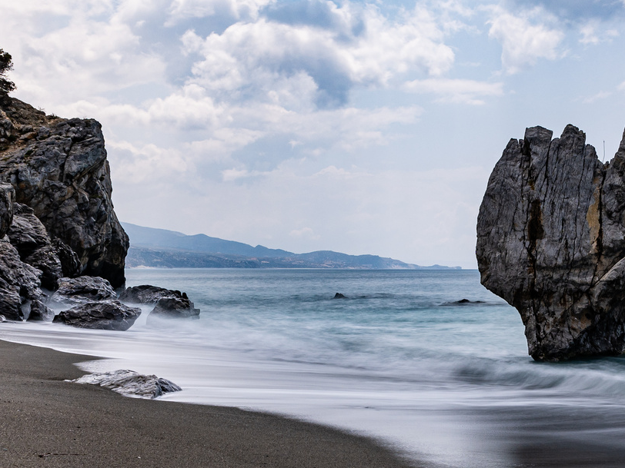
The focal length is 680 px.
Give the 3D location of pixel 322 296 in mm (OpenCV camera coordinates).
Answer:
(1051, 5672, 61435)

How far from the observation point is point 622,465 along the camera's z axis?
7.13 m

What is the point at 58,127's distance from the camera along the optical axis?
39852 millimetres

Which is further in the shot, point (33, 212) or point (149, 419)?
point (33, 212)

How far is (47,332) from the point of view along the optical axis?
19.0 metres

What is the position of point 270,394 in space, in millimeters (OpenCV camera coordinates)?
(-662, 2689, 11401)

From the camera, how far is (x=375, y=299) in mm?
55870

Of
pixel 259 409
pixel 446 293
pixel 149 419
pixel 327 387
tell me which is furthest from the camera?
pixel 446 293

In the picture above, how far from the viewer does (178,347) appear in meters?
19.2

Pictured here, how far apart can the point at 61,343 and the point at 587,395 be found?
12.1 metres

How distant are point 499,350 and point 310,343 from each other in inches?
271

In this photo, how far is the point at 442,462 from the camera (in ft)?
22.3

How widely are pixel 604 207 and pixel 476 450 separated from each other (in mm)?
10127

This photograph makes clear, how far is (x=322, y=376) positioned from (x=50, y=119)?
43986mm

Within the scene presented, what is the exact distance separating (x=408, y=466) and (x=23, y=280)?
66.9ft

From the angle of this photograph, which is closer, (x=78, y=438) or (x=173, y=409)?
(x=78, y=438)

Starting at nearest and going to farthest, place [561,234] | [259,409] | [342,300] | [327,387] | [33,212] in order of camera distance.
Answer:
[259,409]
[327,387]
[561,234]
[33,212]
[342,300]

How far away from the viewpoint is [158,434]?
21.6 feet

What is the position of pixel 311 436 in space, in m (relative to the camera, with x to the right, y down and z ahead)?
(0.01, 2.28, 7.59)

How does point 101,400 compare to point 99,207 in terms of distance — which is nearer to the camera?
point 101,400

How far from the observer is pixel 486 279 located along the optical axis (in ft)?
58.2

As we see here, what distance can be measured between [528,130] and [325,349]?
947cm

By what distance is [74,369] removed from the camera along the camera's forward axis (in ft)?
39.1
